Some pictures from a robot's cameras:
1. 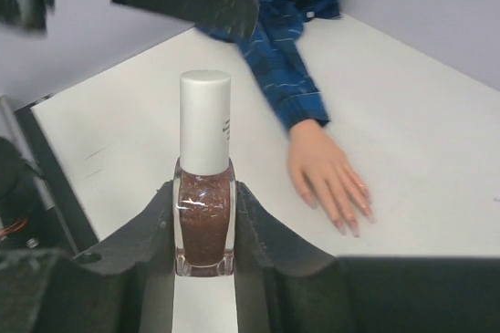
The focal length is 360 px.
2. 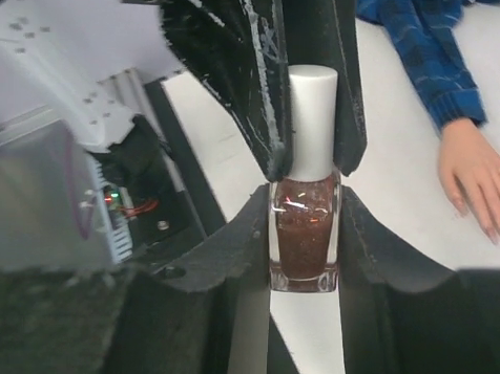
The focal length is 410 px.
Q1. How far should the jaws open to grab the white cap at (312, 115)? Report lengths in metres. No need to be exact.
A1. 0.01 meters.

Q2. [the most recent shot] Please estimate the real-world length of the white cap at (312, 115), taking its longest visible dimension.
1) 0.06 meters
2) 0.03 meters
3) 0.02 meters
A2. 2) 0.03 meters

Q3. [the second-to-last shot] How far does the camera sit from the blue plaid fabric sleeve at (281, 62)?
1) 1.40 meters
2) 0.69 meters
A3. 2) 0.69 meters

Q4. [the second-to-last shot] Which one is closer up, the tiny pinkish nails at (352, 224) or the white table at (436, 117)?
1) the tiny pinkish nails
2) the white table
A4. 1) the tiny pinkish nails

